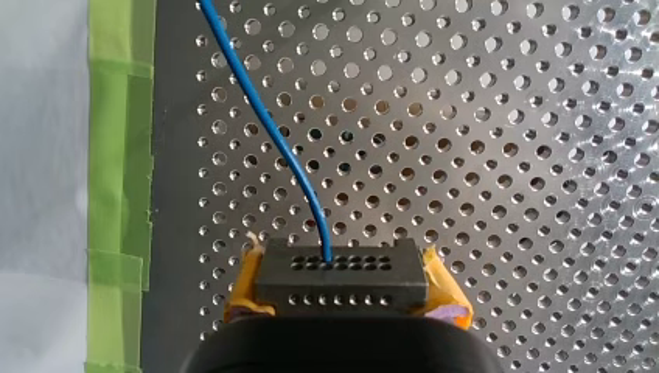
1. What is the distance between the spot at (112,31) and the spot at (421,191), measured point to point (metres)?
Best guess: 0.212 metres.
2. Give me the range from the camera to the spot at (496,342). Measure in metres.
The spot at (496,342) sits about 0.326 metres away.
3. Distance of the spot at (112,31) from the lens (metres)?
I'd estimate 0.279 metres.
